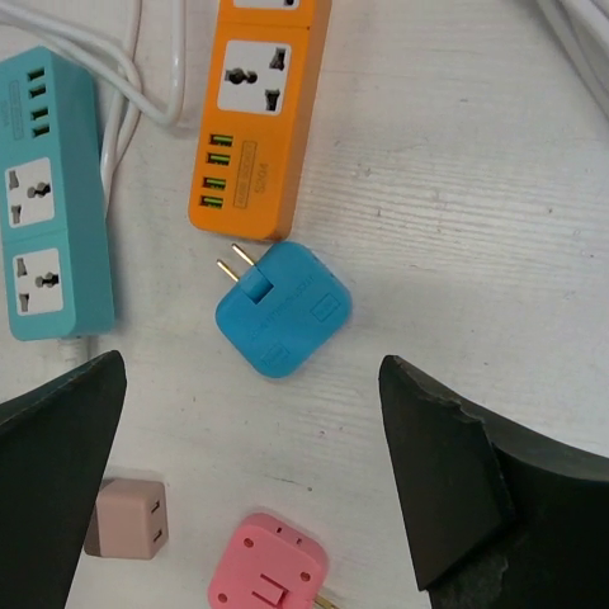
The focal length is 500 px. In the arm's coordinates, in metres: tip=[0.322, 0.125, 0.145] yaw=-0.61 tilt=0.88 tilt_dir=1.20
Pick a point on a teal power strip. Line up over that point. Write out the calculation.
Teal power strip: at (41, 94)
Going straight down, the gripper lands at: (321, 334)
Gap right in the image ~ -0.151 m
Gap up in the image ~ 0.129 m
Image right, in the arm's axes = (cos(yaw), sin(yaw)) = (cos(-0.61), sin(-0.61)) = (0.820, -0.573)
Image up, in the arm's axes = (-sin(yaw), cos(yaw)) = (0.573, 0.820)
Move = gap right * image right + gap up * image up = -0.151 * (0.820, -0.573) + 0.129 * (0.573, 0.820) = (-0.050, 0.192) m
Goal = tip + move = (0.322, 0.125) + (-0.050, 0.192) = (0.272, 0.317) m
Length of the move = sqrt((-0.050)**2 + 0.192**2) = 0.198 m
Lined up already (within 0.02 m)? 0.198 >= 0.02, so no
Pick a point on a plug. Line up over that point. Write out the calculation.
Plug: at (287, 305)
Going straight down, the gripper lands at: (321, 334)
Gap right in the image ~ -0.018 m
Gap up in the image ~ 0.015 m
Image right, in the arm's axes = (cos(yaw), sin(yaw)) = (cos(-0.61), sin(-0.61)) = (0.820, -0.573)
Image up, in the arm's axes = (-sin(yaw), cos(yaw)) = (0.573, 0.820)
Move = gap right * image right + gap up * image up = -0.018 * (0.820, -0.573) + 0.015 * (0.573, 0.820) = (-0.006, 0.023) m
Goal = tip + move = (0.322, 0.125) + (-0.006, 0.023) = (0.316, 0.148) m
Length of the move = sqrt((-0.006)**2 + 0.023**2) = 0.024 m
Lined up already (within 0.02 m)? 0.024 >= 0.02, so no
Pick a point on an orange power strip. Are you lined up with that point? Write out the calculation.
Orange power strip: at (269, 41)
Going straight down, the gripper lands at: (321, 334)
Gap right in the image ~ -0.023 m
Gap up in the image ~ 0.144 m
Image right, in the arm's axes = (cos(yaw), sin(yaw)) = (cos(-0.61), sin(-0.61)) = (0.820, -0.573)
Image up, in the arm's axes = (-sin(yaw), cos(yaw)) = (0.573, 0.820)
Move = gap right * image right + gap up * image up = -0.023 * (0.820, -0.573) + 0.144 * (0.573, 0.820) = (0.064, 0.131) m
Goal = tip + move = (0.322, 0.125) + (0.064, 0.131) = (0.386, 0.256) m
Length of the move = sqrt(0.064**2 + 0.131**2) = 0.146 m
Lined up (within 0.02 m)? 0.146 >= 0.02, so no
